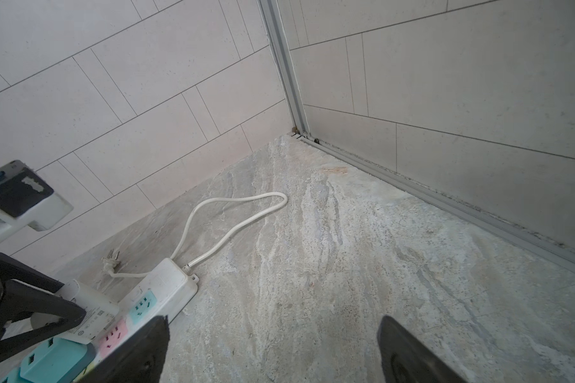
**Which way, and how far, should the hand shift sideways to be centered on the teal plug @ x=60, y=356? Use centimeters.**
left 22.9

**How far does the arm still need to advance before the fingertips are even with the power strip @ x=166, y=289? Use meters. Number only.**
0.151

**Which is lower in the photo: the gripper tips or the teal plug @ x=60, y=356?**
the teal plug @ x=60, y=356

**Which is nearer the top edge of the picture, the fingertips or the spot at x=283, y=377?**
the fingertips

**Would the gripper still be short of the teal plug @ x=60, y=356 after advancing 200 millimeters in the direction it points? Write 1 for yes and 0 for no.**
0

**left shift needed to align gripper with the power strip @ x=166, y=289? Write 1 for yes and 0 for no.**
1

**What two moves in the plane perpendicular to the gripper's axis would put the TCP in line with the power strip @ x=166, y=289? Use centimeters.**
left 14.2; down 14.2

